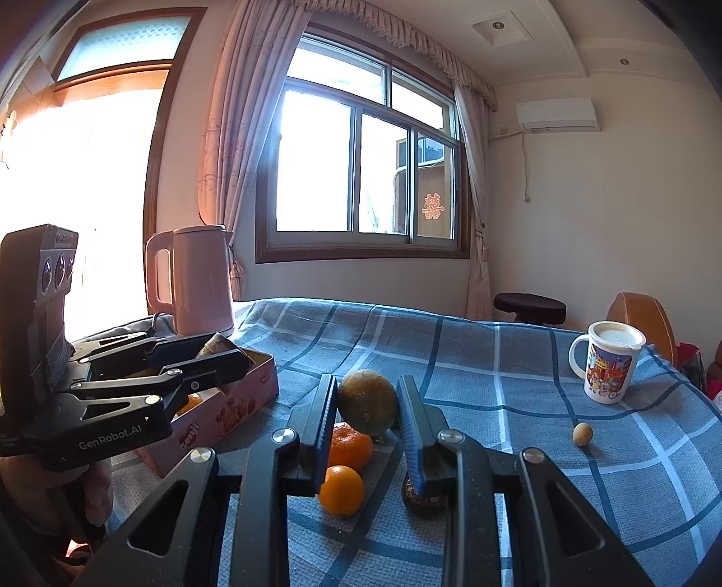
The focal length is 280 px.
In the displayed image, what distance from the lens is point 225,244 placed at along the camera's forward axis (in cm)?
51.0

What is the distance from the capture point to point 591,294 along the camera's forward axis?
5.655ft

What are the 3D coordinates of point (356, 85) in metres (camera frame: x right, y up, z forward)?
(-0.054, 1.554, 1.441)

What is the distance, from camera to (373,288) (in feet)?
5.703

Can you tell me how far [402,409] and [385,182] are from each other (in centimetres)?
191.3

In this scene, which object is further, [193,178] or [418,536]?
[193,178]

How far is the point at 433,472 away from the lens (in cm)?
6.6

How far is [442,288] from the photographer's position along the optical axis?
86.33 inches

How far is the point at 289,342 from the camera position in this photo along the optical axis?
493mm

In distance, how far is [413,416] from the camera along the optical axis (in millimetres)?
88

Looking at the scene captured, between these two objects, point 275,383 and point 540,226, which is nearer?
point 275,383

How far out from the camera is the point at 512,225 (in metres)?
2.228

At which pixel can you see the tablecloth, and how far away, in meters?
[497,361], 0.399 meters

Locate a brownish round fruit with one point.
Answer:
(368,402)

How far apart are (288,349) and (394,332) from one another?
18.8 cm

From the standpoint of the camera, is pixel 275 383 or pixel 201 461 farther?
pixel 275 383

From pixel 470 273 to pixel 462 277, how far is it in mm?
113

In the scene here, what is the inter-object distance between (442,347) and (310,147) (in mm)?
1422

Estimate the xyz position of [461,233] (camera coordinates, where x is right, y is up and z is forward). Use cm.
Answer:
(85.4, 67.8, 226.6)
